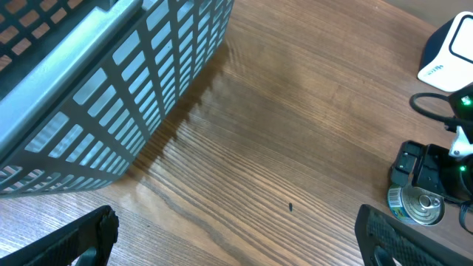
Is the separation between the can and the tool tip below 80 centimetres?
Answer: yes
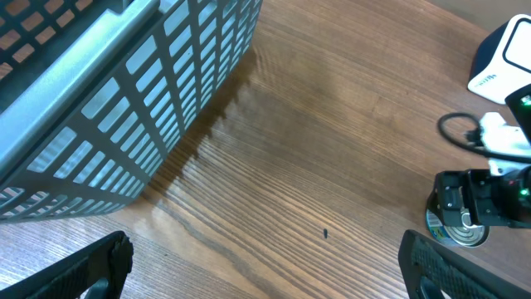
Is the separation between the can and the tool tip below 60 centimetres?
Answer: yes
